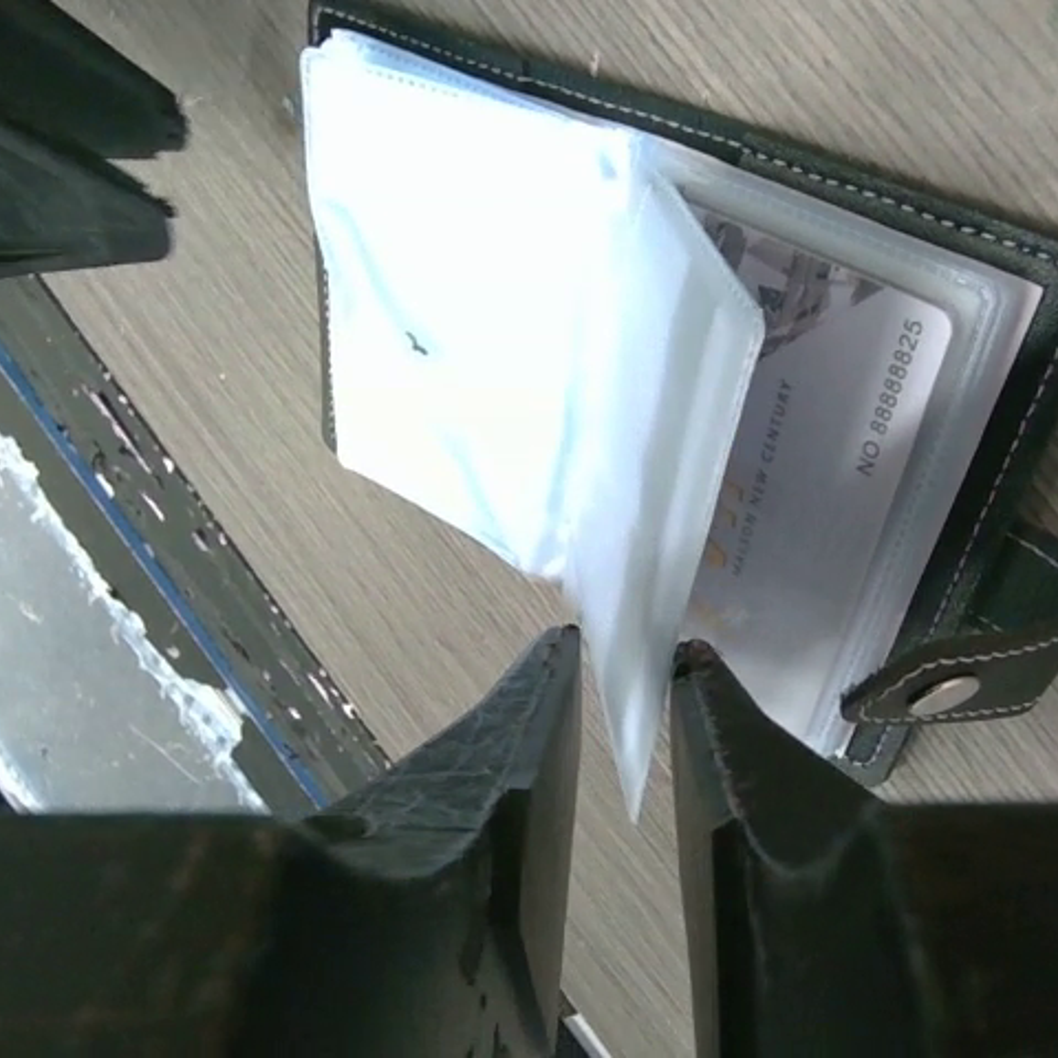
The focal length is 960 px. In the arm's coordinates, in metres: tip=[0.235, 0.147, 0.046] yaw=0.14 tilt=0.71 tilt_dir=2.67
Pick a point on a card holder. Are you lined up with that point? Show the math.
Card holder: pixel (999, 596)
Where the gripper would land if it went straight down: (622, 656)
Error right in the picture ≈ 0.046 m
Error up in the picture ≈ 0.009 m
Picture right, in the arm's axes = (cos(yaw), sin(yaw)) = (cos(0.14), sin(0.14)) = (0.990, 0.140)
Picture up, in the arm's axes = (-sin(yaw), cos(yaw)) = (-0.140, 0.990)
Move = error right × picture right + error up × picture up = 0.046 × (0.990, 0.140) + 0.009 × (-0.140, 0.990) = (0.044, 0.015) m
Target = tip + move = (0.235, 0.147) + (0.044, 0.015) = (0.279, 0.162) m
Length of the move = √(0.044² + 0.015²) = 0.046 m
Lined up (within 0.02 m)? 0.046 ≥ 0.02, so no
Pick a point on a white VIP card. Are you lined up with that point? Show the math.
White VIP card: pixel (856, 342)
Where the gripper would land if it went straight down: (622, 656)
Error right in the picture ≈ 0.023 m
Error up in the picture ≈ 0.048 m
Picture right, in the arm's axes = (cos(yaw), sin(yaw)) = (cos(0.14), sin(0.14)) = (0.990, 0.140)
Picture up, in the arm's axes = (-sin(yaw), cos(yaw)) = (-0.140, 0.990)
Move = error right × picture right + error up × picture up = 0.023 × (0.990, 0.140) + 0.048 × (-0.140, 0.990) = (0.016, 0.051) m
Target = tip + move = (0.235, 0.147) + (0.016, 0.051) = (0.251, 0.198) m
Length of the move = √(0.016² + 0.051²) = 0.053 m
Lined up (within 0.02 m)? 0.053 ≥ 0.02, so no
